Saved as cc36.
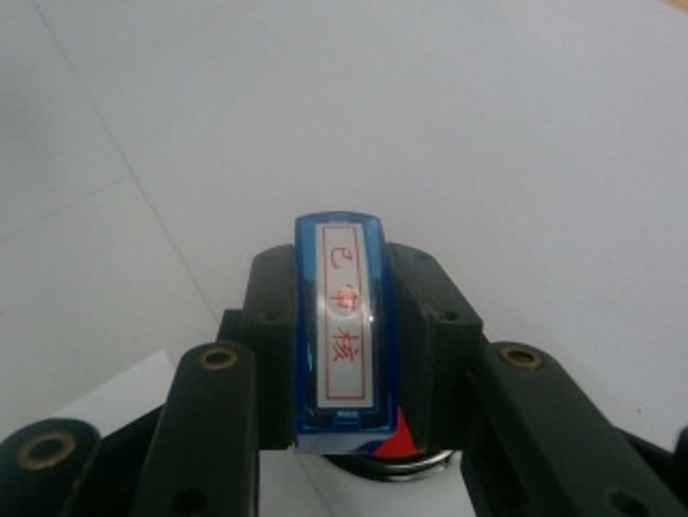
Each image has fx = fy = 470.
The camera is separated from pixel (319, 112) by 0.239 m.
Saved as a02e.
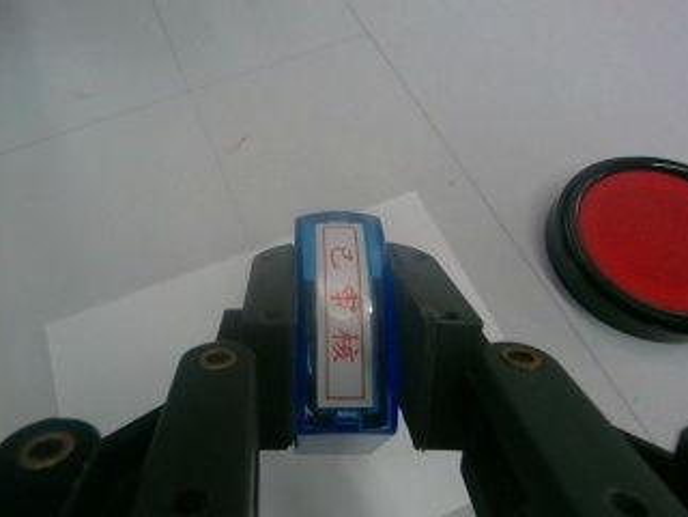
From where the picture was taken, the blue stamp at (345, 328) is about 0.084 m away.
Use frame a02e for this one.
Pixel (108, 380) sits 0.153 m from the camera.
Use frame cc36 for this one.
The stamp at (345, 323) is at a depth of 0.084 m.
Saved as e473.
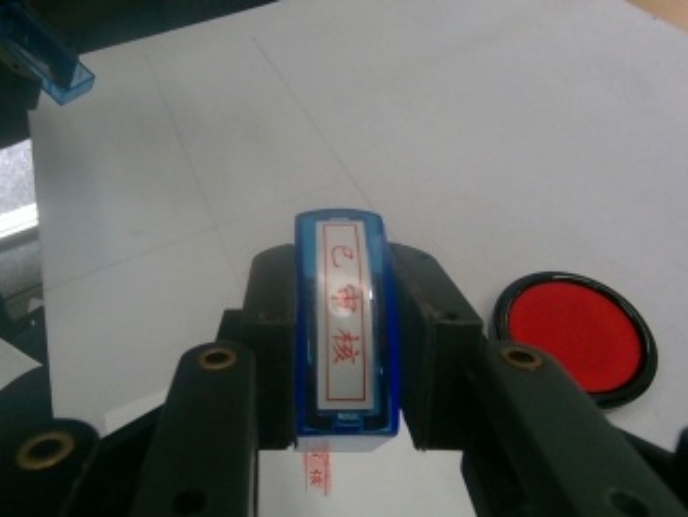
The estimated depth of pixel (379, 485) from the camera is 0.197 m.
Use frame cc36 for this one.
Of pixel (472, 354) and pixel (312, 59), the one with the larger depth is pixel (312, 59).
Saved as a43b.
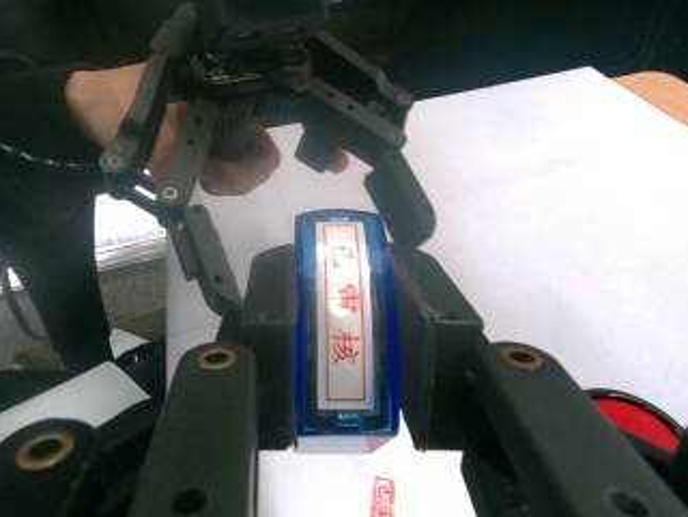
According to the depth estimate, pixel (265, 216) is 0.407 m from the camera.
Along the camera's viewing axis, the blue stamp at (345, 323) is 0.087 m out.
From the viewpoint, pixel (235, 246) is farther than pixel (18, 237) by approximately 0.099 m.
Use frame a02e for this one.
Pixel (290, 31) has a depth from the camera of 0.230 m.
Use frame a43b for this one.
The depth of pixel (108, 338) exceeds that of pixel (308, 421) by 0.431 m.
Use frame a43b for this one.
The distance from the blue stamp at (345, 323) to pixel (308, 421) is 0.019 m.
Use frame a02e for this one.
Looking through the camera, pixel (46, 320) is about 0.161 m away.
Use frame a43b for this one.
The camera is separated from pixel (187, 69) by 0.181 m.
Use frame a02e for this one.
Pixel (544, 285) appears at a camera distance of 0.175 m.
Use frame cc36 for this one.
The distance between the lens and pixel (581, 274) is 0.196 m.
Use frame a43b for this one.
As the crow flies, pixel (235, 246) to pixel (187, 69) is 0.213 m.
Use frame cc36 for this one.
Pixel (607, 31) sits 0.269 m from the camera.
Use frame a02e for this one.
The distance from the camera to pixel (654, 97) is 0.217 m.
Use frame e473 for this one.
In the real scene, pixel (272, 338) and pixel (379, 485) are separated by 0.149 m, point to point.
